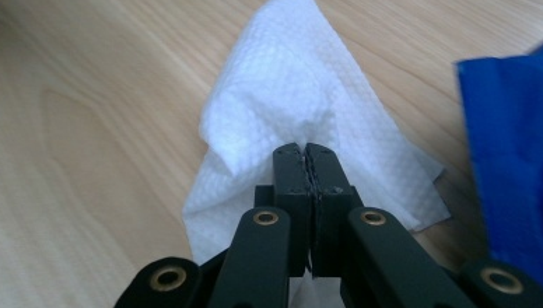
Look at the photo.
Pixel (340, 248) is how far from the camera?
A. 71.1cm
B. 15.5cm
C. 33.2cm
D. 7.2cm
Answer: D. 7.2cm
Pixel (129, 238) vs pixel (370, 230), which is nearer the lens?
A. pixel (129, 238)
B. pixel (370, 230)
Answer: B. pixel (370, 230)
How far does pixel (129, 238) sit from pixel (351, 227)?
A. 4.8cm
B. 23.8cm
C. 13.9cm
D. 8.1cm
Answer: D. 8.1cm
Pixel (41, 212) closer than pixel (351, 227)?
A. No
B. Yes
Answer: A. No
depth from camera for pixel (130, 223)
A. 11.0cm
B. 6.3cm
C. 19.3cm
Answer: A. 11.0cm
